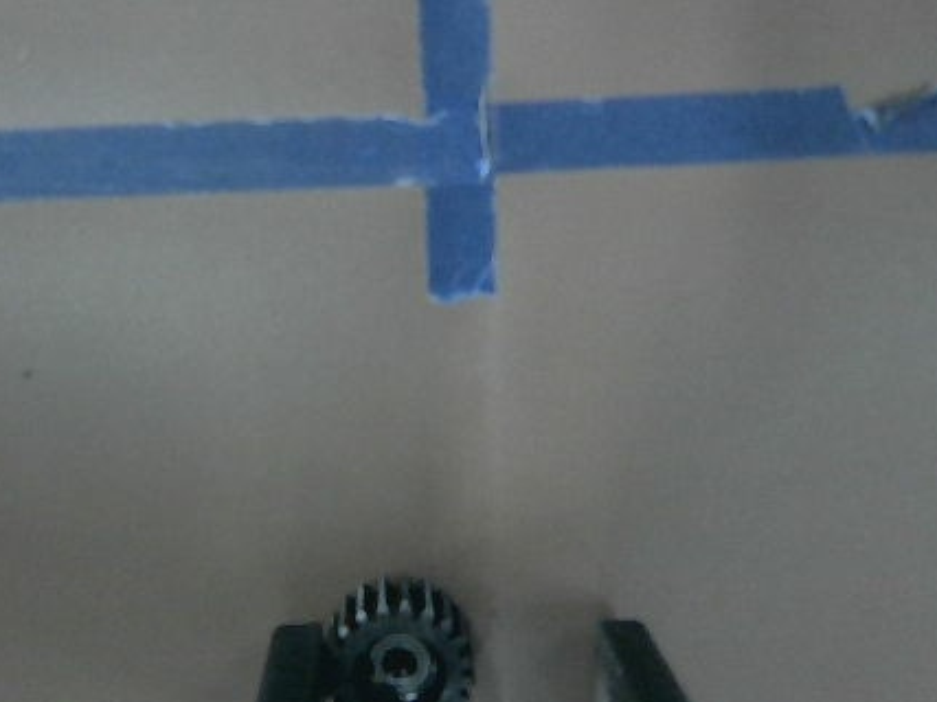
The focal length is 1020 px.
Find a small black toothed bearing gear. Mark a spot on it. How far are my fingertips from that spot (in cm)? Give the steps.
Where the fingertips would meet: at (457, 682), depth ~ 16.0 cm
Small black toothed bearing gear: at (400, 637), depth ~ 14.8 cm
Forward = object depth - fingertip depth = 14.8 - 16.0 = -1.2 cm
Right of the fingertips ~ -0.9 cm
Down from the fingertips ~ -1.1 cm
Straight-line distance = sqrt(forward**2 + right**2 + down**2) = sqrt((-1.2)**2 + (-0.9)**2 + (-1.1)**2) = 1.9 cm
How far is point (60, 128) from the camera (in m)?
0.14
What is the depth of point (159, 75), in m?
0.14
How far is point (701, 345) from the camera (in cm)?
14.9
